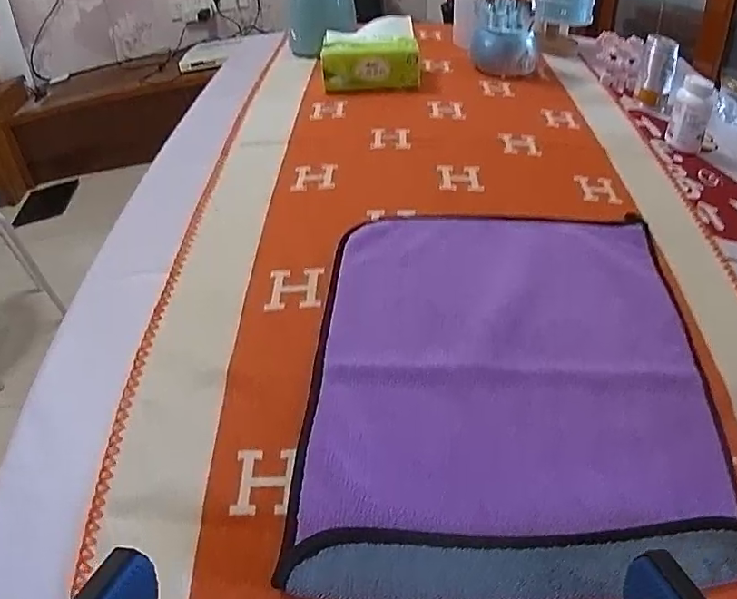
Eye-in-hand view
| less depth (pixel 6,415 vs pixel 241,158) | Pixel 241,158 |
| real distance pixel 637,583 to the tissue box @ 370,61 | 0.741 meters |
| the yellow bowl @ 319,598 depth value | Yellow bowl not found |
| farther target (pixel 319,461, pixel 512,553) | Pixel 319,461 |
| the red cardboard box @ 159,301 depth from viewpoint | Not visible |
